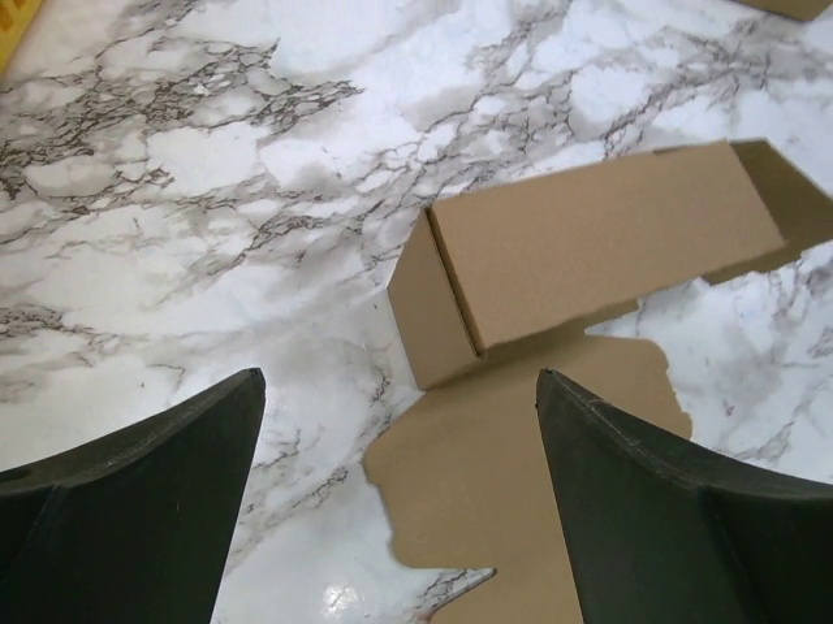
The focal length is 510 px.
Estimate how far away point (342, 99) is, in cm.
30.5
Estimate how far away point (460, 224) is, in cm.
18.9
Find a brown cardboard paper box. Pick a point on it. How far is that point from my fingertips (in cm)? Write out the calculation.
Where the fingertips would meet: at (398, 382), depth ≈ 14.9 cm
Brown cardboard paper box: at (508, 269), depth ≈ 18.9 cm
Forward = object depth - fingertip depth = 18.9 - 14.9 = 4.0 cm
Right of the fingertips ≈ 3.9 cm
Down from the fingertips ≈ -3.7 cm
Total distance = √(forward² + right² + down²) = √(4.0² + 3.9² + (-3.7)²) = 6.7 cm
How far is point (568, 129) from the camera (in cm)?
33.7
